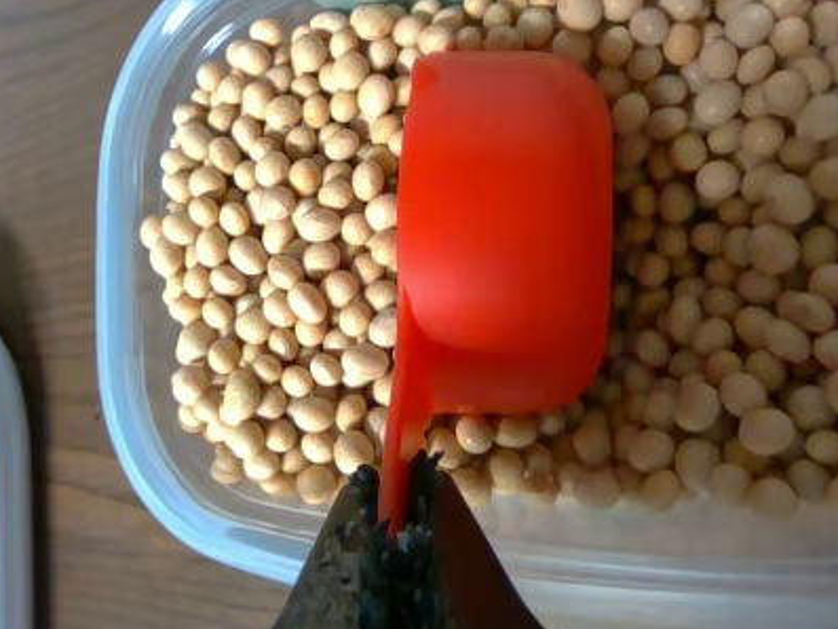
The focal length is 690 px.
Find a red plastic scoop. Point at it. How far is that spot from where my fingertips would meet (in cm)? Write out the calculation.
Where the fingertips would meet: at (376, 541), depth: about 9.5 cm
Red plastic scoop: at (503, 188), depth: about 9.7 cm
Ahead = object depth - fingertip depth = 9.7 - 9.5 = 0.2 cm
Right of the fingertips: about 1.8 cm
Down from the fingertips: about -4.9 cm
Distance = sqrt(ahead^2 + right^2 + down^2) = sqrt(0.2^2 + 1.8^2 + (-4.9)^2) = 5.2 cm
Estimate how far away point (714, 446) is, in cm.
11.0
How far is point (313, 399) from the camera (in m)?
0.13
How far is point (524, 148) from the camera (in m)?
0.10
